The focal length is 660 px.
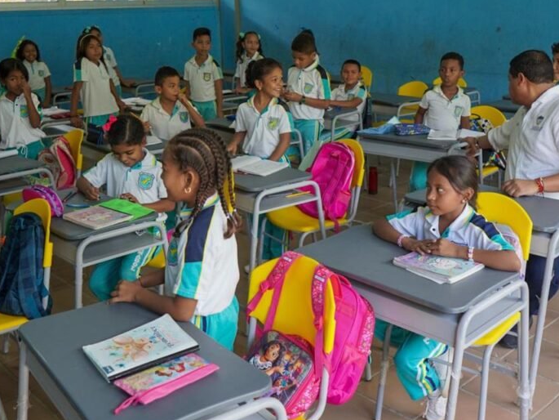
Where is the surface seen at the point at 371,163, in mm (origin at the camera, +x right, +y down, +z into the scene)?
(892, -446, 6313)

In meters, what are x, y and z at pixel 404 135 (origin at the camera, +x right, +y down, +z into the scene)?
(0.72, -0.43, 3.77)

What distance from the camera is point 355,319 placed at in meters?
1.68

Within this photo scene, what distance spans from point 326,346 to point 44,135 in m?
3.45

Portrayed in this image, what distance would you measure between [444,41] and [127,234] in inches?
198

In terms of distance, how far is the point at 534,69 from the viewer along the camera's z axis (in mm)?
2604

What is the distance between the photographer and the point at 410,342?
215cm

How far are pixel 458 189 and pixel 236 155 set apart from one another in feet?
6.16

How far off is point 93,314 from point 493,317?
3.68 feet

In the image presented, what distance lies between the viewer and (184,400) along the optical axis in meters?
1.33

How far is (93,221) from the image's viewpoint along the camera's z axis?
8.28 feet

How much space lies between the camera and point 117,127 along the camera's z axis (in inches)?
116

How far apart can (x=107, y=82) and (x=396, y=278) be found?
4362 millimetres

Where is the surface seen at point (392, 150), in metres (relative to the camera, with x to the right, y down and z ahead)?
(0.65, -0.34, 3.78)

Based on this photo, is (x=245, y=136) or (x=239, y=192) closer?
(x=239, y=192)

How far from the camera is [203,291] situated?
68.0 inches

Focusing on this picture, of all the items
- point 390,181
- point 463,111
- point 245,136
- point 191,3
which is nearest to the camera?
point 245,136

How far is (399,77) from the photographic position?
7339mm

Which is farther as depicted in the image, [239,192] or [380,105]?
[380,105]

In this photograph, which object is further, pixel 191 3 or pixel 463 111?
pixel 191 3

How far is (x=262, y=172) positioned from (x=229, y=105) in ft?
10.8

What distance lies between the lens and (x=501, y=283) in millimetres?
1847

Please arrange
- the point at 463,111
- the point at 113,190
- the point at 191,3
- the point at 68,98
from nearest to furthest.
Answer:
the point at 113,190 → the point at 463,111 → the point at 68,98 → the point at 191,3
